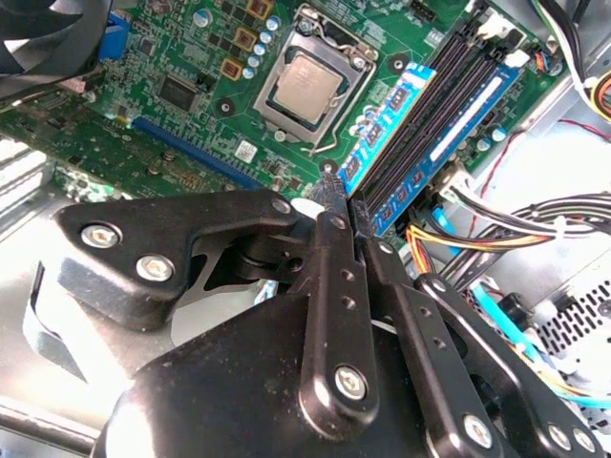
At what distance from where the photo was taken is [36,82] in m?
0.15

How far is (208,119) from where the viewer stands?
23.7 cm

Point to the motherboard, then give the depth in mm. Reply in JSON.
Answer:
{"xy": [192, 125], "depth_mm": 240}

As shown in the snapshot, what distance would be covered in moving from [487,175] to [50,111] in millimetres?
265

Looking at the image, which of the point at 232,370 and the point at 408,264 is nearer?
the point at 232,370

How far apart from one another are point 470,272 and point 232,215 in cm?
16.4

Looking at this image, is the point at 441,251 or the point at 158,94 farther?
the point at 441,251

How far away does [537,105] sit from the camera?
0.22 m

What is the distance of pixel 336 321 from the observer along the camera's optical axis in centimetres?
8.1

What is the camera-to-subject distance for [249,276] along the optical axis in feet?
0.39

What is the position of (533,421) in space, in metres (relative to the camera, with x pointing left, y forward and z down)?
(-0.051, 0.083, 0.044)

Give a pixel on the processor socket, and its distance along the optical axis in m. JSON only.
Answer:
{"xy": [305, 80], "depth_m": 0.215}

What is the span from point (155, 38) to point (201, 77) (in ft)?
0.11

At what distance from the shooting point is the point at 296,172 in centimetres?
25.3

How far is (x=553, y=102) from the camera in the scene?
0.22 meters

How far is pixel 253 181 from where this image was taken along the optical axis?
0.835ft

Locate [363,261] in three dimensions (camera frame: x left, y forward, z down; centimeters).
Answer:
(-1.8, 11.4, 1.1)

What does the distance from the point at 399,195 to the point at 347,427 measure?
0.612 feet

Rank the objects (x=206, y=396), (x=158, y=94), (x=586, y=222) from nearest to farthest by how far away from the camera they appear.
1. (x=206, y=396)
2. (x=586, y=222)
3. (x=158, y=94)
